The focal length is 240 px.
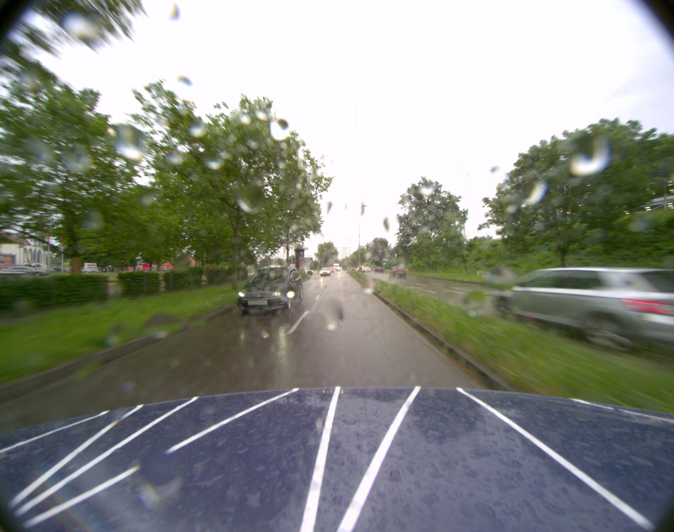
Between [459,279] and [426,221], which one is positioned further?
[426,221]

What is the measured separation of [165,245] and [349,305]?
22458 millimetres

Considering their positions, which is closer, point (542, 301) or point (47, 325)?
point (542, 301)

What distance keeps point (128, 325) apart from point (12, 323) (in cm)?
571

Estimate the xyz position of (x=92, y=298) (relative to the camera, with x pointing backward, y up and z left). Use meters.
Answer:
(-12.90, -1.63, 13.38)

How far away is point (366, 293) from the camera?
14.5 m

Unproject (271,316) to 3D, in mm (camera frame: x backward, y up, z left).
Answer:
(-8215, -1667, 2324)

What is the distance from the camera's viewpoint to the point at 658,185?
18.9 meters

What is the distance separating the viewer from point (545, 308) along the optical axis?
516 cm

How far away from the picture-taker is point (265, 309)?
7.91 meters

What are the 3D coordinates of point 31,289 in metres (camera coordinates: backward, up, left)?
(-10.39, -0.90, 13.46)

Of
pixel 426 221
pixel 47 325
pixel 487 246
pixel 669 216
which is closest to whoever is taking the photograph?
pixel 47 325

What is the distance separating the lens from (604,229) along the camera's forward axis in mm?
14473

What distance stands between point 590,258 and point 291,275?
27.7m

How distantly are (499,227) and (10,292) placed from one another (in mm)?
28283

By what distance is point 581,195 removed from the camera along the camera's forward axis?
14.9 m

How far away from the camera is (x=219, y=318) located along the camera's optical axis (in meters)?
8.26

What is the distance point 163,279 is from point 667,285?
24.5 metres

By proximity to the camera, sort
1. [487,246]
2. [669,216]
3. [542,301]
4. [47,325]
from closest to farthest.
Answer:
1. [542,301]
2. [47,325]
3. [669,216]
4. [487,246]

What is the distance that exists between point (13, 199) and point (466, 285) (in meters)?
33.4

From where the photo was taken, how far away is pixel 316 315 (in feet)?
26.9

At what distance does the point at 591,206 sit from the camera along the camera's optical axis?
15.2m

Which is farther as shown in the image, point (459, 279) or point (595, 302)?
point (459, 279)
